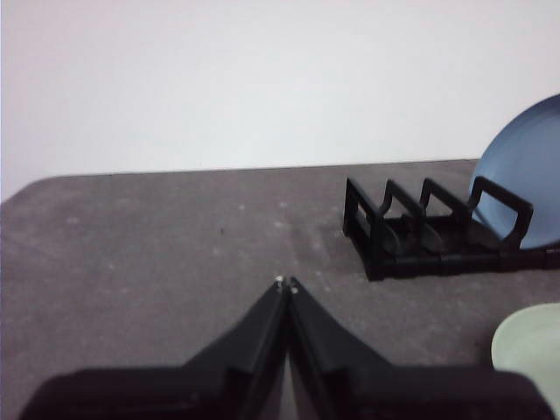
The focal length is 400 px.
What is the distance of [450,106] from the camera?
0.795 meters

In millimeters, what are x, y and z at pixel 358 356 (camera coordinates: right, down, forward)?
(15, 30, 82)

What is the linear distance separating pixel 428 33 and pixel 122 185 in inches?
24.25

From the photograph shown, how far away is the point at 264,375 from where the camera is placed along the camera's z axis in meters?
0.087

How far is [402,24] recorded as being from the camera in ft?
2.366

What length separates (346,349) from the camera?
3.34 inches

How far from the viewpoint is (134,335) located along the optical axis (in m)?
0.348

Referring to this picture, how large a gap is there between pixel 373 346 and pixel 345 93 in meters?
0.538

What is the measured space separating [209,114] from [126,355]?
50.6 cm

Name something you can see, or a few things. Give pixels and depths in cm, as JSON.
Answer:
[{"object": "rack", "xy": [419, 232], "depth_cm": 42.1}]

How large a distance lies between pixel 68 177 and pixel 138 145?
0.452 feet

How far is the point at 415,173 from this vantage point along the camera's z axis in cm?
75.7

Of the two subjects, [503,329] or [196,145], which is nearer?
[503,329]

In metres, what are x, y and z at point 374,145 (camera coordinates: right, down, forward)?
(0.178, -0.132, 0.807)

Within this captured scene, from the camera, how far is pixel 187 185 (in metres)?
0.694

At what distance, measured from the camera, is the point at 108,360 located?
0.322 meters

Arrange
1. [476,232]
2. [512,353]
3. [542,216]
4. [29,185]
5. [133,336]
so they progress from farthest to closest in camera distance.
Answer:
[29,185]
[476,232]
[542,216]
[133,336]
[512,353]

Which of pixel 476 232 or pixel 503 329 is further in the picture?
pixel 476 232
